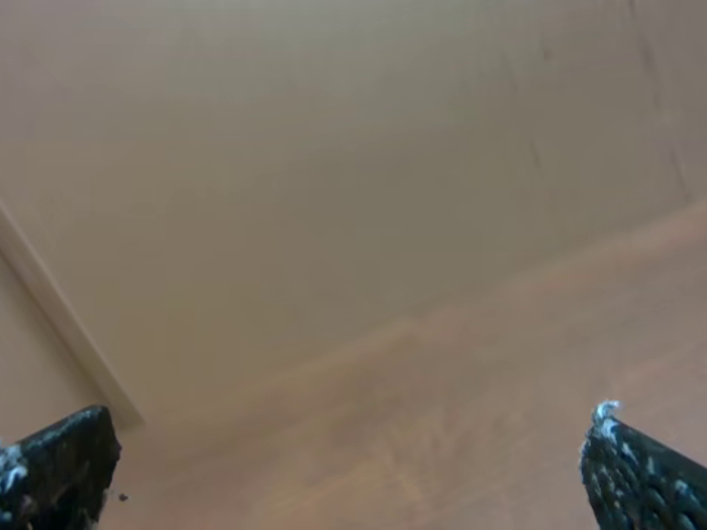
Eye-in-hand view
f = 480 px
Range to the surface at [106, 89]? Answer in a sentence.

In this image, the depth of the surface at [106, 89] is roughly 58.2 centimetres.

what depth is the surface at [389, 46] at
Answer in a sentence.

Measured from the camera, the surface at [389, 46] is 54.6 centimetres away.

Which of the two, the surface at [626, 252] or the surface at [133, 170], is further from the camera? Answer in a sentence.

Between the surface at [133, 170] and the surface at [626, 252], the one that lies farther from the camera is the surface at [133, 170].

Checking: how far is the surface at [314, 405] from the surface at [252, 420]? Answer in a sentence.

The direct distance between the surface at [314, 405] and the surface at [252, 420] works out to 9.2 centimetres.

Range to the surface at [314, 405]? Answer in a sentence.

Relative to the camera, the surface at [314, 405] sits at a depth of 55.6 centimetres.

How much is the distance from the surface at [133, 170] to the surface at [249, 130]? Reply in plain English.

Straight-line distance, the surface at [133, 170] to the surface at [249, 130]: 16.3 centimetres.

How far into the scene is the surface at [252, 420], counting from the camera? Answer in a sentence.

As far as I can tell, the surface at [252, 420] is 59.2 centimetres from the camera.

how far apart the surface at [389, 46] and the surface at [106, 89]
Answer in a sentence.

The distance separating the surface at [389, 46] and the surface at [106, 89] is roughly 34.6 centimetres.

